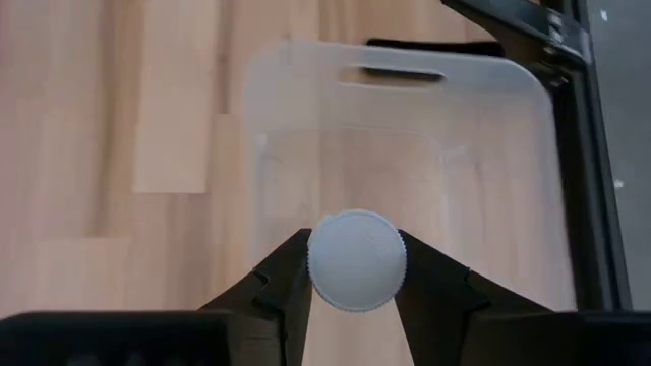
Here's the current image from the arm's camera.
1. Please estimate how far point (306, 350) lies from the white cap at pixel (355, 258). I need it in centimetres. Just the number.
14
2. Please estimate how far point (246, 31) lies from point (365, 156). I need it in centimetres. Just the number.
12
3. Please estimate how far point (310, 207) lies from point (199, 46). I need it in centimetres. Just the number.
13
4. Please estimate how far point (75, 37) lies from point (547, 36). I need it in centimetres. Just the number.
29
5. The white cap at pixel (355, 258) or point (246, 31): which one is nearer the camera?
white cap at pixel (355, 258)
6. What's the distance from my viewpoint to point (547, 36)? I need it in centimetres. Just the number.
20
